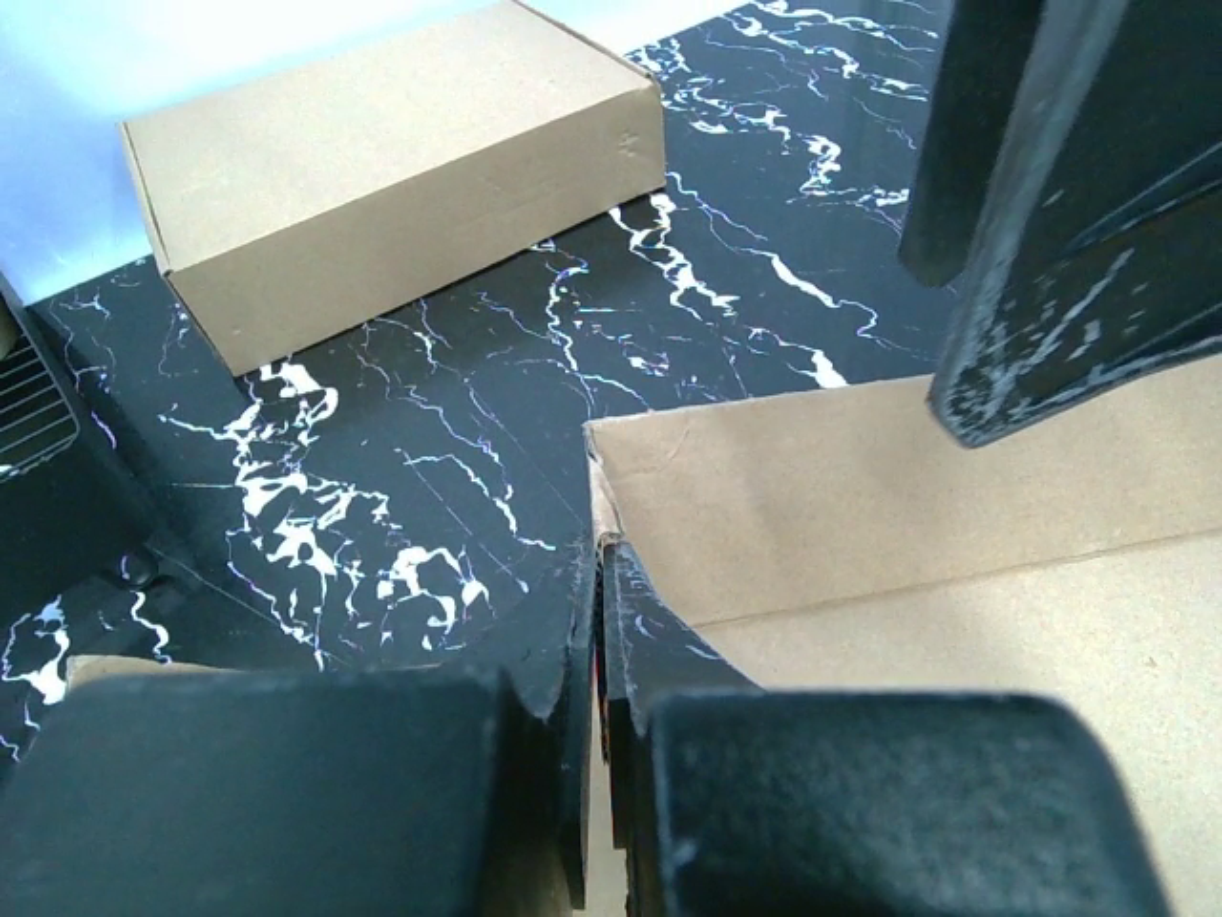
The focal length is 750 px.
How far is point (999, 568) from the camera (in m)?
0.217
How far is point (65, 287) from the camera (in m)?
0.443
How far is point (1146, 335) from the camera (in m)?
0.108
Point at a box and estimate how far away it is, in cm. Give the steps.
Pixel: (316, 195)
Opposite edges: (155, 256), (657, 89)
Apparent span = √((657 - 155)² + (256 - 89)²) = 529 px
True span ≈ 25.8 cm
Distance = focal length × true span / apparent span = 750 × 25.8 / 529 = 36.6 cm
